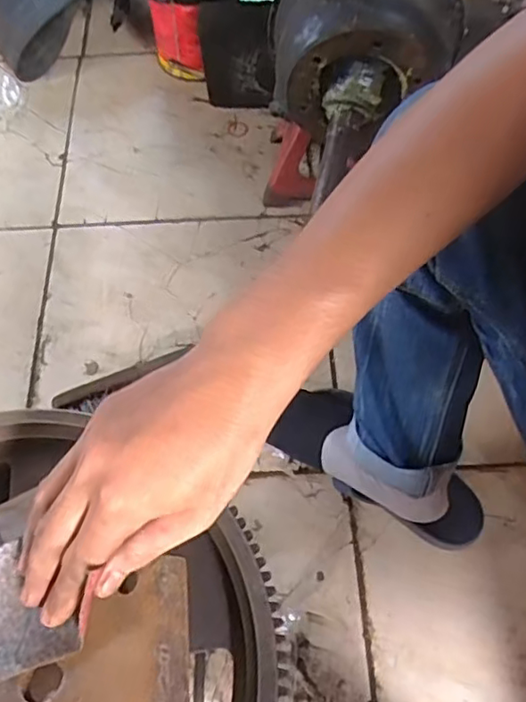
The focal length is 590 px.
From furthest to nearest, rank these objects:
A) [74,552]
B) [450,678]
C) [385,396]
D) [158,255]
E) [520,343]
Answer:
[158,255], [450,678], [385,396], [520,343], [74,552]

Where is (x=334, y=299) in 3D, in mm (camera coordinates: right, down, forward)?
(33, -24, 276)

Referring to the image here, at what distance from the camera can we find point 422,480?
22.92 inches

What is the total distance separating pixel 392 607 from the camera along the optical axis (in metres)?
0.667

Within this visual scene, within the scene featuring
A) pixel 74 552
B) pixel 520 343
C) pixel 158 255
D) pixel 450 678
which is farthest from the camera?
pixel 158 255

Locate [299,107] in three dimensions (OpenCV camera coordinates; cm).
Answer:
(3.6, -25.2, 61.7)

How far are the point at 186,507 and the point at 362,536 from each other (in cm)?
48.8

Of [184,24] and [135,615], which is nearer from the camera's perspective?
[135,615]

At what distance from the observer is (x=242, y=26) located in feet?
2.981

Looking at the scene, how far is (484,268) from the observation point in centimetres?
38.3

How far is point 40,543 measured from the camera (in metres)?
0.276

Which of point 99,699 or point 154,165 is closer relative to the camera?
point 99,699

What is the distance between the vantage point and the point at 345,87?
23.42 inches

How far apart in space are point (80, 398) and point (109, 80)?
603mm

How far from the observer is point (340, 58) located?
22.43 inches

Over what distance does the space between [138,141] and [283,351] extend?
32.13 inches

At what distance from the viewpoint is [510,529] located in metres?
0.706

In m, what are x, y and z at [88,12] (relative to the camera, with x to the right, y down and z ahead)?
(-0.328, -0.633, 1.098)

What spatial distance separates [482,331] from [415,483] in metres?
0.211

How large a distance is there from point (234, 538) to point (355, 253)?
7.31 inches

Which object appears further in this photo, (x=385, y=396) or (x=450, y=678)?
(x=450, y=678)

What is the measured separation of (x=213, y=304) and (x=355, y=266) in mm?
584

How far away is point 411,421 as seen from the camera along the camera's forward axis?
548 millimetres
